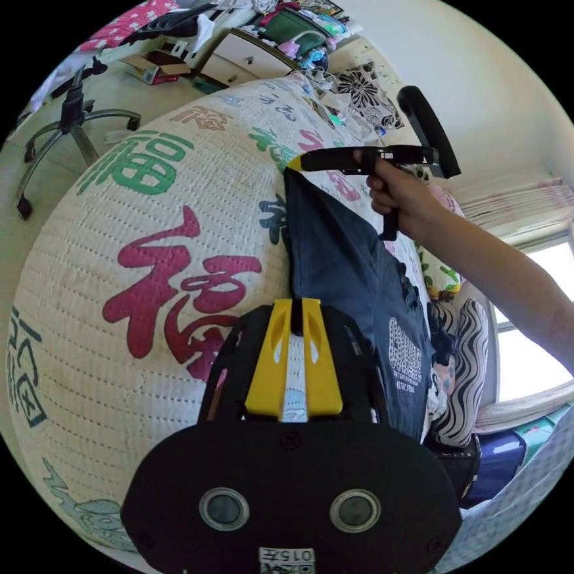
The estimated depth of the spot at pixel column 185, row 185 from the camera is 14 cm.
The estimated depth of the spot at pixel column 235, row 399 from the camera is 6 cm.
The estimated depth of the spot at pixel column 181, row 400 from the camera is 10 cm.
